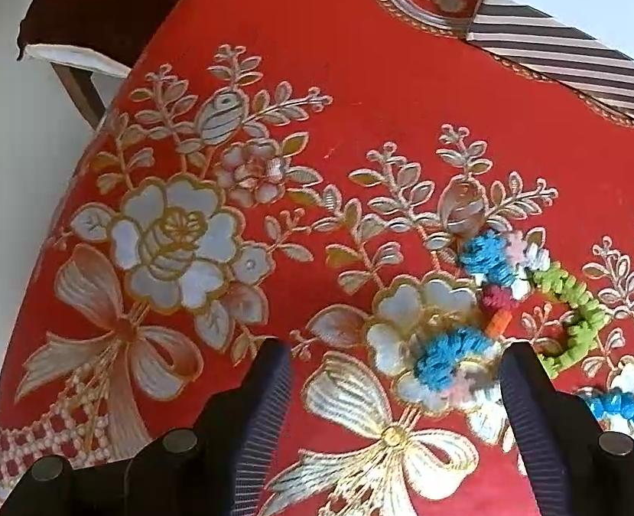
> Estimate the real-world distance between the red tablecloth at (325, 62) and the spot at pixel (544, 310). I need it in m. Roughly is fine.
Approx. 0.14 m
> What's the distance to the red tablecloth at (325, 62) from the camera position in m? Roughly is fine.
Approx. 0.19 m
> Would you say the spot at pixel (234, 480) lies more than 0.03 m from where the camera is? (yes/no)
Yes
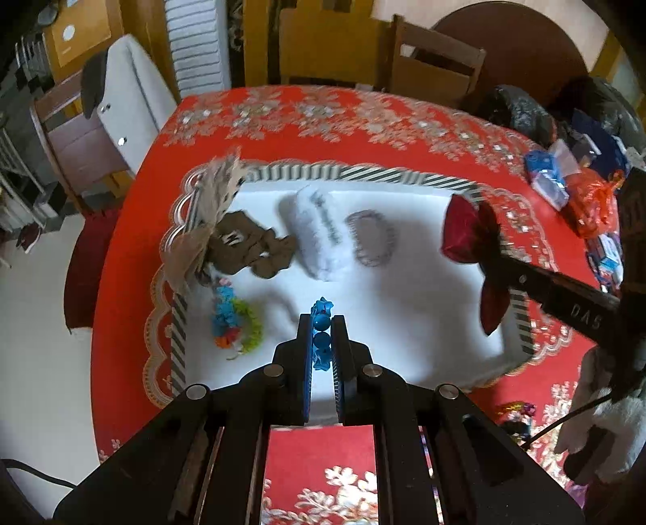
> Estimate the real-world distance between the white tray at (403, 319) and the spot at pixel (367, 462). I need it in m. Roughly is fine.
Approx. 0.13 m
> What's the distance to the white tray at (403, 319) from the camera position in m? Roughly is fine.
Approx. 0.22 m
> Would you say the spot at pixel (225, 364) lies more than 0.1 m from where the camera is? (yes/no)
Yes
